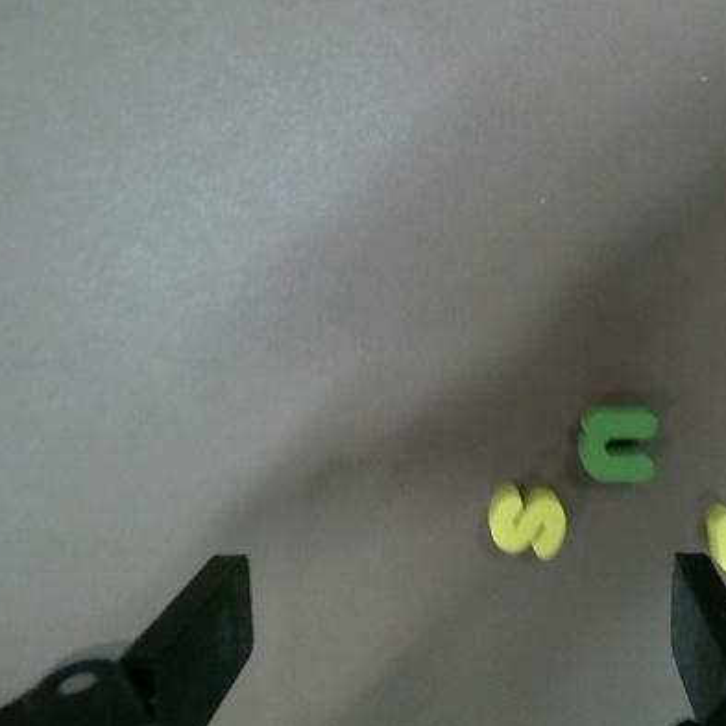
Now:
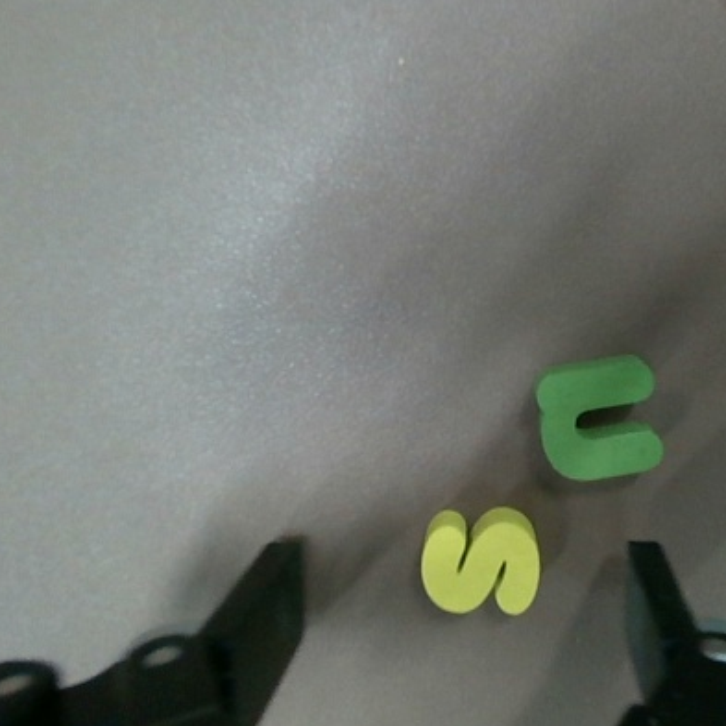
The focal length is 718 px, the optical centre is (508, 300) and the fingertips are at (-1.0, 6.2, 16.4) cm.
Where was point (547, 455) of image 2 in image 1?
[582, 461]
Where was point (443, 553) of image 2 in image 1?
[507, 513]
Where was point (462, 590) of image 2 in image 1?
[515, 538]
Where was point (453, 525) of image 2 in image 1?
[515, 495]
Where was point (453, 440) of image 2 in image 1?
[522, 441]
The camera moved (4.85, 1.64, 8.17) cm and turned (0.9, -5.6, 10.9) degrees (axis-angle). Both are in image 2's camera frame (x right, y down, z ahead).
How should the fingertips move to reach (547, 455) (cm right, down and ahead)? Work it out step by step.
Match in image 1: (582, 461)
Lens distortion: small
Corrected for the turn = (582, 461) rotated by (-0.9, 5.6, -10.9) degrees = (685, 452)
Shift in x = 685 - 547 = 138 px
Pixels from centre = 685 - 508 = 177 px
Depth = (focal length · move right - pixels from centre · move ahead) / shift = (718 · 4.85 - 177 · 8.17) / 138 = (3482.3 - 1446.09) / 138 = 2036.21 / 138 = 14.8 cm
Right of the camera = (x - centre x) · depth / focal length = (547 - 508) · 14.8 / 718 = 0.8 cm
Down from the camera = (y - centre y) · depth / focal length = (455 - 300) · 14.8 / 718 = 3.2 cm
From the fingertips = (right, down, depth) - fingertips = (0.8, 3.2, 14.8) - (-1.0, 6.2, 16.4) = (1.8, -3.0, -1.6) cm
Between the fingers? no
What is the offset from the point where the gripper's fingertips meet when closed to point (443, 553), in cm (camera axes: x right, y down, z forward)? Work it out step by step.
Match in image 1: (507, 513)
Lens distortion: small
Corrected for the turn = (507, 513) rotated by (-0.9, 5.6, -10.9) degrees = (619, 516)
Shift in x = 619 - 443 = 176 px
Pixels from centre = 619 - 508 = 111 px
Depth = (focal length · move right - pixels from centre · move ahead) / shift = (718 · 4.85 - 111 · 8.17) / 176 = (3482.3 - 906.87) / 176 = 2575.43 / 176 = 14.6 cm
Right of the camera = (x - centre x) · depth / focal length = (443 - 508) · 14.6 / 718 = -1.3 cm
Down from the camera = (y - centre y) · depth / focal length = (553 - 300) · 14.6 / 718 = 5.1 cm
From the fingertips = (right, down, depth) - fingertips = (-1.3, 5.1, 14.6) - (-1.0, 6.2, 16.4) = (-0.3, -1.1, -1.8) cm
Between the fingers? maybe
